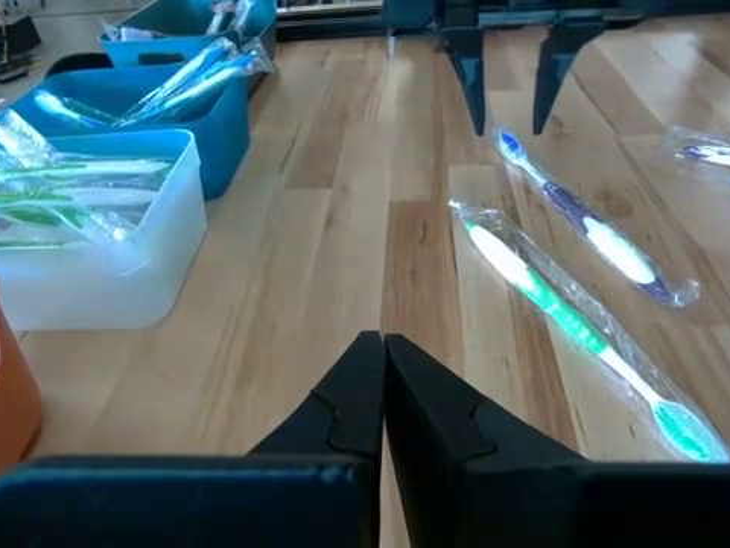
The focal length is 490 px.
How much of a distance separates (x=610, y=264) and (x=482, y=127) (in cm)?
14.5

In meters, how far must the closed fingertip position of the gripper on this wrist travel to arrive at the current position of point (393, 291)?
0.188

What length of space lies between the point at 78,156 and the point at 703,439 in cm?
38.0

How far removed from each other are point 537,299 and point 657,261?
86mm

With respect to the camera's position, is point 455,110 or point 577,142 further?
point 455,110

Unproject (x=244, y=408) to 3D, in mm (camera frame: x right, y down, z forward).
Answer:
(-60, 67, 240)

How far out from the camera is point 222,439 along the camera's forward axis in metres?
0.228

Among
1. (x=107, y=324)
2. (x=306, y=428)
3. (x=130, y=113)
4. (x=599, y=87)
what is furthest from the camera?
(x=599, y=87)

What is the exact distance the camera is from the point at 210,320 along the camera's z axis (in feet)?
0.944

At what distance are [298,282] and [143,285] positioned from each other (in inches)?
3.63

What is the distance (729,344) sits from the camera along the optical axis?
0.254m

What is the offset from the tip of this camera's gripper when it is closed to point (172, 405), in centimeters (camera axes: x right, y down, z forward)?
(-10.1, 4.7, 13.4)

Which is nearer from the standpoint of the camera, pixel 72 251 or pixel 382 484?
pixel 382 484

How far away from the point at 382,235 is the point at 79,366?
0.203m

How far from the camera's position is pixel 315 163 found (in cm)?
42.1

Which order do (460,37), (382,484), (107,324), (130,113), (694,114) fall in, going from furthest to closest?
1. (694,114)
2. (130,113)
3. (460,37)
4. (107,324)
5. (382,484)

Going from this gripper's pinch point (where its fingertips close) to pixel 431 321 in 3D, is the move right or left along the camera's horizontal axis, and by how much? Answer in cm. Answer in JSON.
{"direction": "right", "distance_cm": 3.3}

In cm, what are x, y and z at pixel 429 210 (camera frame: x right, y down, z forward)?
(4.6, -4.5, 35.9)

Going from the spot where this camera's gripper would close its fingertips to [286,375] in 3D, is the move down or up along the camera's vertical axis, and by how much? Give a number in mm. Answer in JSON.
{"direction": "down", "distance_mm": 33}

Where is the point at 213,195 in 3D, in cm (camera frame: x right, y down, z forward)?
(-12.1, -6.2, 38.7)

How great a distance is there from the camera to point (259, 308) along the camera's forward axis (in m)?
0.293

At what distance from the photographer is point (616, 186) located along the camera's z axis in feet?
1.203

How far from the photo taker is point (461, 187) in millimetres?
379

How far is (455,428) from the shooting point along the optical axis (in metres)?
0.066

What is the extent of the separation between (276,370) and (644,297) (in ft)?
0.678

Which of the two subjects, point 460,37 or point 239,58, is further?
point 239,58

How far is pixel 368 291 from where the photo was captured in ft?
0.980
